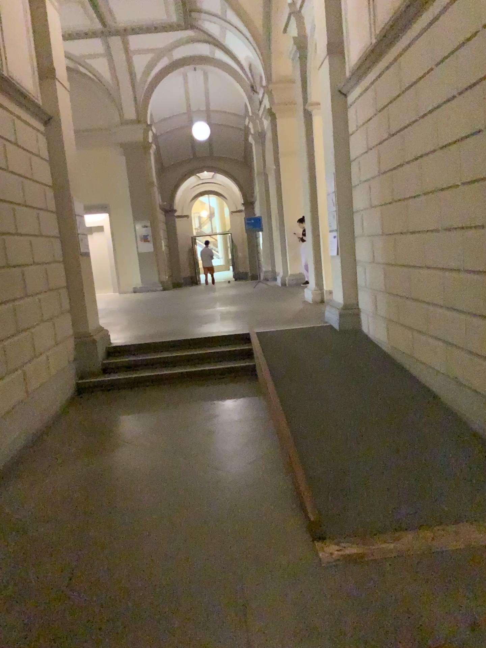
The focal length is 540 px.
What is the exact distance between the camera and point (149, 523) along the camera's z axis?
117 inches

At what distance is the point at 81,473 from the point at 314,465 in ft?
5.39

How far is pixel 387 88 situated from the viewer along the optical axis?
4.77 metres

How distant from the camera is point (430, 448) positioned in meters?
3.44

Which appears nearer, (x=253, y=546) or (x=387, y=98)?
(x=253, y=546)

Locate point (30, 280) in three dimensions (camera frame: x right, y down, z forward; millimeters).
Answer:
(-1917, -369, 4832)

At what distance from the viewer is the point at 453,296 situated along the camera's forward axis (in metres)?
3.79

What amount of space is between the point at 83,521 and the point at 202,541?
0.78 m

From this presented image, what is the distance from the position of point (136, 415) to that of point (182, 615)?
2879 mm

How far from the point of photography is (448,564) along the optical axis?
94.0 inches

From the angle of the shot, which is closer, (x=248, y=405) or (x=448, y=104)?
(x=448, y=104)

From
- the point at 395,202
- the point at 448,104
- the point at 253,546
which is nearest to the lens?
the point at 253,546

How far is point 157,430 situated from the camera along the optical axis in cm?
451

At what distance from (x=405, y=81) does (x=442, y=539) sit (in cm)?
344

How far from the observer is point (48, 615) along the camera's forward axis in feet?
7.55

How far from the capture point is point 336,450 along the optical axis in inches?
138

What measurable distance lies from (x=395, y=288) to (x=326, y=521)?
9.05ft

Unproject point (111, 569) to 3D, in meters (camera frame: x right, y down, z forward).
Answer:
(-0.63, 1.18, 2.57)

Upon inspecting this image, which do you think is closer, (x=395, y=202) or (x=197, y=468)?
(x=197, y=468)

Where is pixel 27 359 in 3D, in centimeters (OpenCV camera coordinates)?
(-187, 32, 466)

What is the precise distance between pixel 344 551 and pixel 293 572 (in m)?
0.27

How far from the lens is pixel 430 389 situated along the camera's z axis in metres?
4.34

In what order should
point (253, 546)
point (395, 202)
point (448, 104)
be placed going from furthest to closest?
point (395, 202), point (448, 104), point (253, 546)
